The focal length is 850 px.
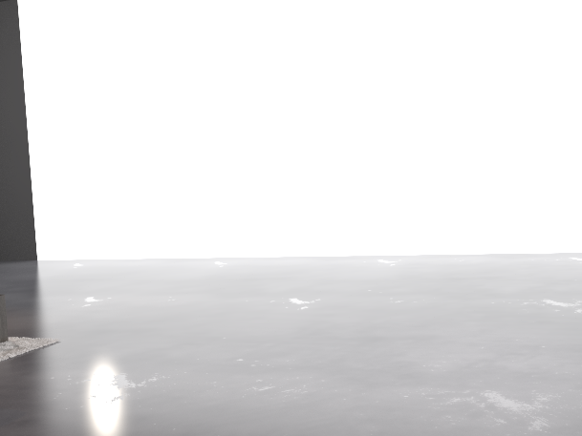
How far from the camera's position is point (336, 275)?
697cm

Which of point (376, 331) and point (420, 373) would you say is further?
point (376, 331)

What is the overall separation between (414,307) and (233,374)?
1764mm

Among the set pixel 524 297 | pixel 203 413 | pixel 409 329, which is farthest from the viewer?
pixel 524 297

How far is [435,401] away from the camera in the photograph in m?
3.22

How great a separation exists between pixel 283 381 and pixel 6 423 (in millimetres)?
1137

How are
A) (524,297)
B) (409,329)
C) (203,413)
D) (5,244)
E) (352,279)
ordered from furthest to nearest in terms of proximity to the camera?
(5,244) → (352,279) → (524,297) → (409,329) → (203,413)

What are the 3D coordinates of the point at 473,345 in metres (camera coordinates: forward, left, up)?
(4.11, -0.89, -0.62)

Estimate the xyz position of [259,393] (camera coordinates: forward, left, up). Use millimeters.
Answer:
(3480, 129, -722)

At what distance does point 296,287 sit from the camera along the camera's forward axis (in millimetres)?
6404

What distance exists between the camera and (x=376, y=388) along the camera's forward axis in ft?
11.3

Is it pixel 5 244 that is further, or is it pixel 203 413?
pixel 5 244

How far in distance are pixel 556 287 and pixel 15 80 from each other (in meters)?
6.71

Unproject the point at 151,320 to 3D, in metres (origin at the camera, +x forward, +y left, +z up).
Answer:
(5.37, 0.88, -0.65)

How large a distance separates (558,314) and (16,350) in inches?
118

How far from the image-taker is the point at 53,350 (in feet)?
15.1

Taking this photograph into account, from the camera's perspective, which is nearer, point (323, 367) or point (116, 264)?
point (323, 367)

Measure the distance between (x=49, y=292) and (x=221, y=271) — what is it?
1.54 meters

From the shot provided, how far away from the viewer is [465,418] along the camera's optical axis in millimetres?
2993

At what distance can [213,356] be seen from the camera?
4.22m

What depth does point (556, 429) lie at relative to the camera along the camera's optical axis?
2813 mm

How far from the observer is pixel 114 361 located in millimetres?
4247

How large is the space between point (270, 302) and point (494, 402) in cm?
275
